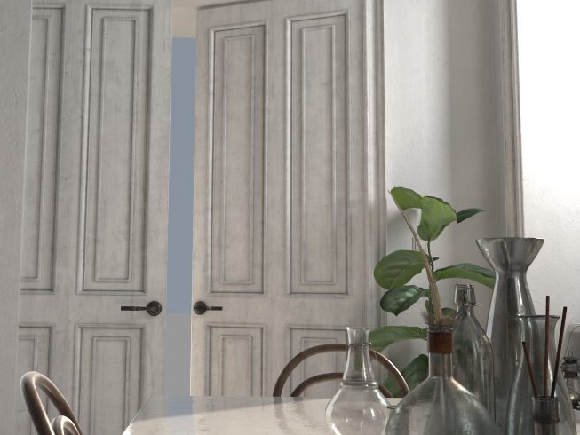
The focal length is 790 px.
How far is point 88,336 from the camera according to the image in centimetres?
417

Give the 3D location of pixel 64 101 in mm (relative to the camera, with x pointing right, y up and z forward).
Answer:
(-1245, 640, 4264)

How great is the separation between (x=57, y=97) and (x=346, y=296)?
6.35 feet

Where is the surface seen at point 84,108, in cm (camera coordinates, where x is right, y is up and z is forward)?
(-113, 60, 427)

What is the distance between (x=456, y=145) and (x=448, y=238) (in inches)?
20.3

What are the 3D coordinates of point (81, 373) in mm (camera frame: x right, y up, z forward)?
(-1112, -831, 4145)

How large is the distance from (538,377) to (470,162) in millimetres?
3340

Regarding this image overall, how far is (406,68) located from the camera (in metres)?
4.42

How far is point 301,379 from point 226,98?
66.5 inches

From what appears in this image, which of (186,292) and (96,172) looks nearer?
(96,172)

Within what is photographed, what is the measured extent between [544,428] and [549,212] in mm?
3247

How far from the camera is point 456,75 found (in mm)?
4439

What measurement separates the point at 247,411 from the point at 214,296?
2667 mm

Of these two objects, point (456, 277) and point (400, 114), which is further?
point (400, 114)

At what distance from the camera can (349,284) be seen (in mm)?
4317

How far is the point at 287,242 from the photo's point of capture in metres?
4.46

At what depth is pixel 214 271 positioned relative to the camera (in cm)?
460

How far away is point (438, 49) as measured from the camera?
4445 millimetres

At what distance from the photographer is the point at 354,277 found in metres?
4.32

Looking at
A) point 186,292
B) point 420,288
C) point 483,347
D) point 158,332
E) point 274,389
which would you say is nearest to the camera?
point 483,347

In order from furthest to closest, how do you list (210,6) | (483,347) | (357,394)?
(210,6) → (357,394) → (483,347)

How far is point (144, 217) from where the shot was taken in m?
4.26

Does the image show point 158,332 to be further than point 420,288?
Yes
